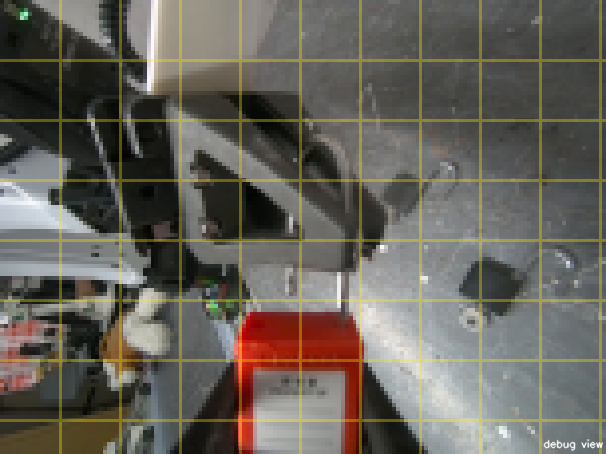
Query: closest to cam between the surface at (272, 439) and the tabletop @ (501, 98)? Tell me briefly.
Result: The surface at (272, 439), I think.
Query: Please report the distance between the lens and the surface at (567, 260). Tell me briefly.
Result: It's roughly 0.175 m from the lens.
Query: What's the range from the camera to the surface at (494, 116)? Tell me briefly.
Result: Looks like 0.221 m.
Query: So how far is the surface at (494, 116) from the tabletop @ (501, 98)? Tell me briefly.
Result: It's about 0.015 m.
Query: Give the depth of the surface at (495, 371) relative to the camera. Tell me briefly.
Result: The camera is 0.195 m from the surface at (495, 371).
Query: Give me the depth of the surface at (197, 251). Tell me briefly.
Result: About 0.113 m.
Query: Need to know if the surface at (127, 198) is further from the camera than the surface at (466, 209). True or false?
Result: false
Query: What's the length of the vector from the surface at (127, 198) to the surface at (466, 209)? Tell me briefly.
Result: 0.247 m
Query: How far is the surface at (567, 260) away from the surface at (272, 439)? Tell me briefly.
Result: That's roughly 0.216 m.
